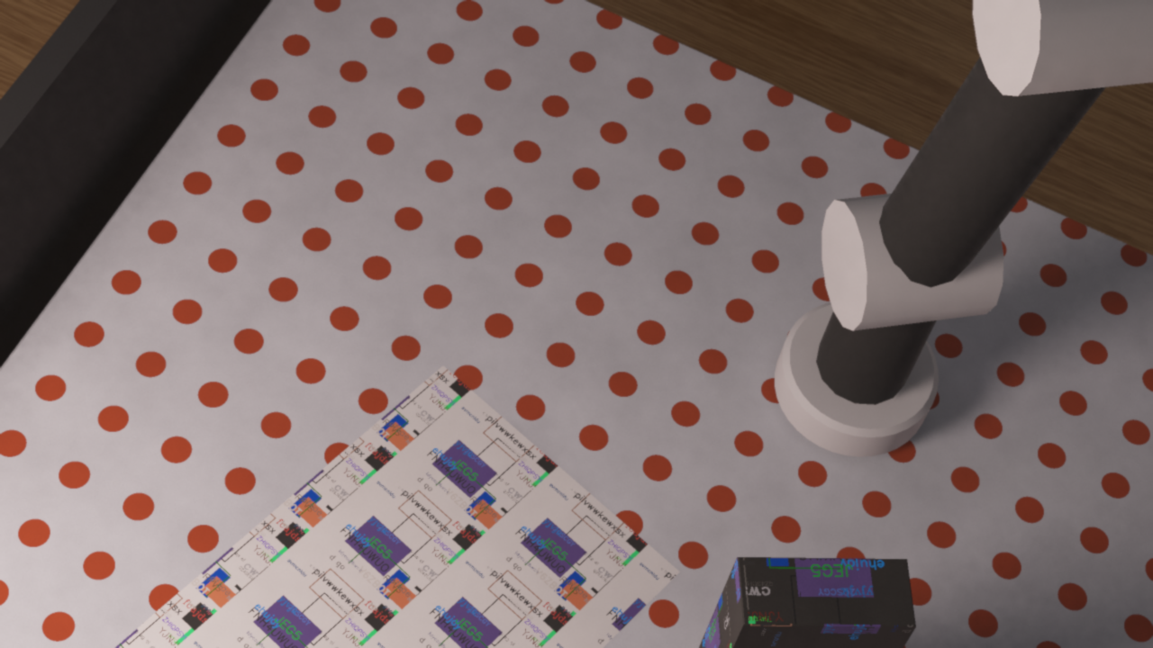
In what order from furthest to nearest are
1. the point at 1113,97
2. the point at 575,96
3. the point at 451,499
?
the point at 1113,97 → the point at 575,96 → the point at 451,499

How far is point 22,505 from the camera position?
1.416m

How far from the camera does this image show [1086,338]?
5.183 feet

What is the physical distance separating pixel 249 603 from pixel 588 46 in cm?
50.3

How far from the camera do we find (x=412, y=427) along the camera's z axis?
4.849 ft

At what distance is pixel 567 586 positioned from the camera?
56.41 inches

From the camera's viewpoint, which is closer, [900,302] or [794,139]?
[900,302]

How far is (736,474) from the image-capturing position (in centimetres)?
149.0

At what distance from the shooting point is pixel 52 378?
1.465 m

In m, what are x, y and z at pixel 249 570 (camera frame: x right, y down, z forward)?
(-0.203, 0.153, 1.412)

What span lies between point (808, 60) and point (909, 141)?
154mm

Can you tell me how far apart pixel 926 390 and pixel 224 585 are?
473 mm

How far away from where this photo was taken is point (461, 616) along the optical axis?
1413 mm

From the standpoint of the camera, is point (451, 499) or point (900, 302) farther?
point (451, 499)

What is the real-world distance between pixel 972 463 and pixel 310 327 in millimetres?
450

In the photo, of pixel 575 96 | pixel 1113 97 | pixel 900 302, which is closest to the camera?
pixel 900 302

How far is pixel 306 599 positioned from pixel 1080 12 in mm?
613

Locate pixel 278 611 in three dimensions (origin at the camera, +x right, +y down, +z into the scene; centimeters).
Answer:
(-18.3, 17.7, 140.0)

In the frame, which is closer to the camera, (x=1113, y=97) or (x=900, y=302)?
(x=900, y=302)

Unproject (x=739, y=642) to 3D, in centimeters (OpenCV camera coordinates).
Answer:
(9.0, 17.6, 125.9)

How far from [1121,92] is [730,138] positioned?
1.171m

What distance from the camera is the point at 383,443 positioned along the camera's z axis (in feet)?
4.822

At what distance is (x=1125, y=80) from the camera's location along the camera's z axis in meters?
1.111
